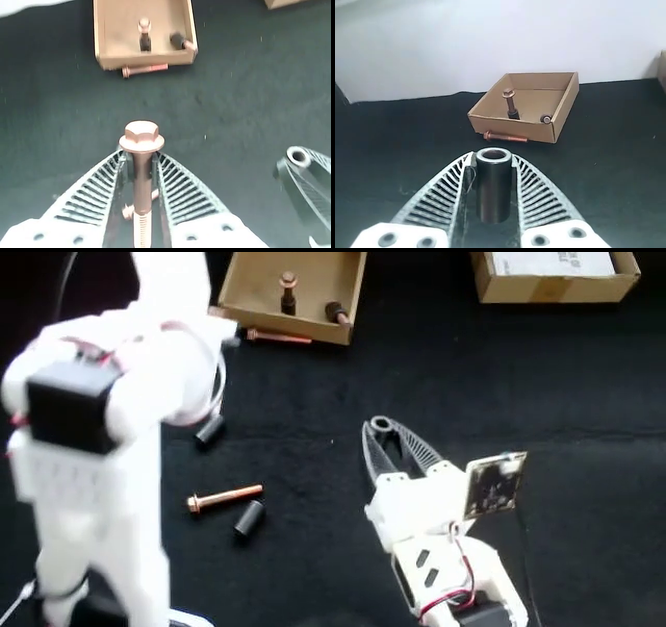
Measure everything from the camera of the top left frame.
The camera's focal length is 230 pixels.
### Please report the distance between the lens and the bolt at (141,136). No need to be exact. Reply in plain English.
Its depth is about 5 inches.

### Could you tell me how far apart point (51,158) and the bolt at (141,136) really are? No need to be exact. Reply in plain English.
13 inches or so.

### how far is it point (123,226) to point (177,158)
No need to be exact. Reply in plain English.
roughly 5 inches

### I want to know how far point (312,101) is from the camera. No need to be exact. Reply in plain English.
The camera is 16 inches from point (312,101).

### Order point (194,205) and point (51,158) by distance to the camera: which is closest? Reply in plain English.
That's point (194,205).

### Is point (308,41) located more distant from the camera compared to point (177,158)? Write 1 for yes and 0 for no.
1

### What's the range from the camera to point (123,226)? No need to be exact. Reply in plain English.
Somewhere near 13 inches.

